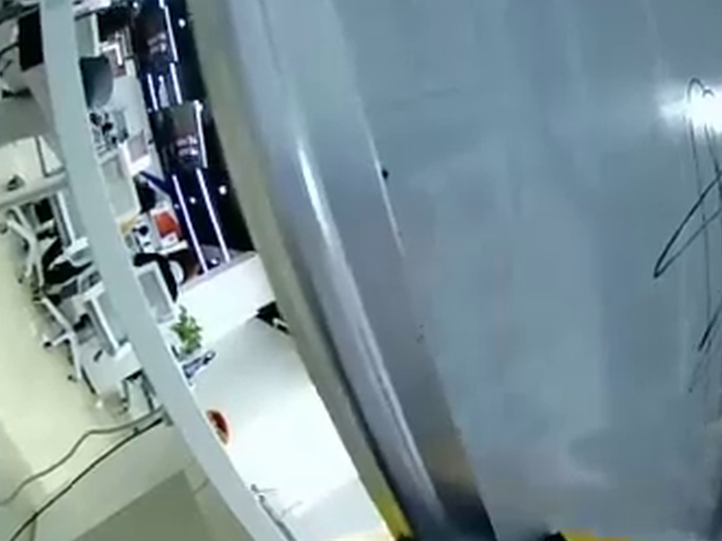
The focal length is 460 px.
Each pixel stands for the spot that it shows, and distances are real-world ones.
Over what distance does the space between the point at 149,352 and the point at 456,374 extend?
10.50 inches

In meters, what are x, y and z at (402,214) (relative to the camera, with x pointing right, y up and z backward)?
(0.006, 0.009, -0.074)

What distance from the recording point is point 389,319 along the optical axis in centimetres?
7.2

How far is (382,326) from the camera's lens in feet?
0.233

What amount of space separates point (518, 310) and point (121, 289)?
0.266m

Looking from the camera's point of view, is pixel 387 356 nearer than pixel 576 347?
Yes

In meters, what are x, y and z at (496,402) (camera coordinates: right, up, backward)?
(0.026, -0.026, -0.087)

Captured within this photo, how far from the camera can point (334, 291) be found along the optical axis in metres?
0.066

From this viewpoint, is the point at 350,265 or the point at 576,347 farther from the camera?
the point at 576,347

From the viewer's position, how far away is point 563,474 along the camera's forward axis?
101 mm

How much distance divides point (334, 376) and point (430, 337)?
0.019 meters

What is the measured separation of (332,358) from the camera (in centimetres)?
6.8

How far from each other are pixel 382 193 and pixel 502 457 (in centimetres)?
6.0

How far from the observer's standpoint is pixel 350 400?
0.070 meters

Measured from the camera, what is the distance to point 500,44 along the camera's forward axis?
0.276 ft

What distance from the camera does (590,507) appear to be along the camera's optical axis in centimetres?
11.0

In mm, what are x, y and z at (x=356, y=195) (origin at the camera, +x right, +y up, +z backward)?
(-1, 11, -68)

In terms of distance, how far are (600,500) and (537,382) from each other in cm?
5.8

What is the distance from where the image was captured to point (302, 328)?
69mm

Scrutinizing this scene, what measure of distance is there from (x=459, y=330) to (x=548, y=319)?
2.7cm

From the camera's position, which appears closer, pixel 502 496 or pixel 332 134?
pixel 332 134
